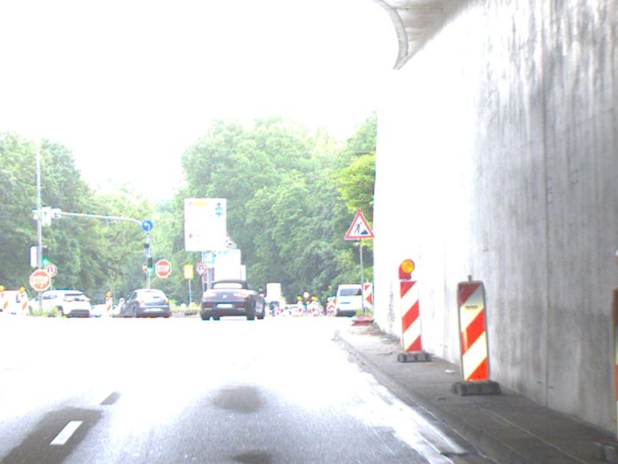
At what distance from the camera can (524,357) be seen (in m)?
29.2

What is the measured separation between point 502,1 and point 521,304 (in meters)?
4.02

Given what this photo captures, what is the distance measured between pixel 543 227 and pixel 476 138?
862 centimetres

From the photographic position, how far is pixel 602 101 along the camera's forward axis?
72.7ft

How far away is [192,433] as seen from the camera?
73.2 ft

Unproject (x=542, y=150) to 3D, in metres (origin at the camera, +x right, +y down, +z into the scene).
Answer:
(2.40, -0.83, 26.95)

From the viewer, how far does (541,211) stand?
27.2 meters

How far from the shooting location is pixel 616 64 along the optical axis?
2117 centimetres

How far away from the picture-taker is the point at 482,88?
3491cm

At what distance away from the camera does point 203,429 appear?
75.5ft

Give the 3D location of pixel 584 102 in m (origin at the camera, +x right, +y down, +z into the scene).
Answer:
(2.44, -1.14, 23.20)

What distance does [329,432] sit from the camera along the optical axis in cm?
2248

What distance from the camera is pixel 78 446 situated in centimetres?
2103

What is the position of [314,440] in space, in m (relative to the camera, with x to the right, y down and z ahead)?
(0.05, 1.71, 21.48)
